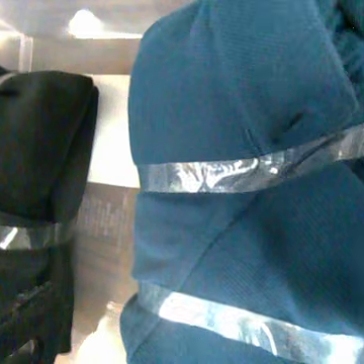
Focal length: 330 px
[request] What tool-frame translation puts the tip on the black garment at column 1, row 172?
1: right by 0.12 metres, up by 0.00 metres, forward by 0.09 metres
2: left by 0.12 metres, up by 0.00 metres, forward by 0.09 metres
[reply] 2
